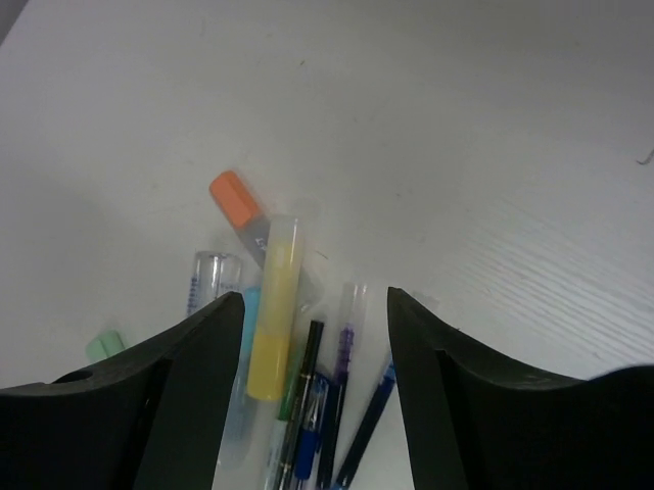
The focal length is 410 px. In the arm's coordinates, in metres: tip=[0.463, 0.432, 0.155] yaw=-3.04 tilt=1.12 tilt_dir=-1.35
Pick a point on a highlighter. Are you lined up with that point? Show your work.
Highlighter: at (284, 252)
Where the gripper would land if lowered vertically: (366, 318)
Error right in the image: about -0.050 m
Error up in the image: about 0.043 m
Image right, in the arm's axes = (cos(yaw), sin(yaw)) = (cos(-3.04), sin(-3.04)) = (-0.995, -0.101)
Image up, in the arm's axes = (-sin(yaw), cos(yaw)) = (0.101, -0.995)
Move = error right * image right + error up * image up = -0.050 * (-0.995, -0.101) + 0.043 * (0.101, -0.995) = (0.054, -0.038) m
Target = tip + move = (0.463, 0.432) + (0.054, -0.038) = (0.517, 0.394) m
Length of the move = sqrt(0.054^2 + (-0.038)^2) = 0.066 m
Lined up (within 0.02 m)? 0.066 >= 0.02, so no
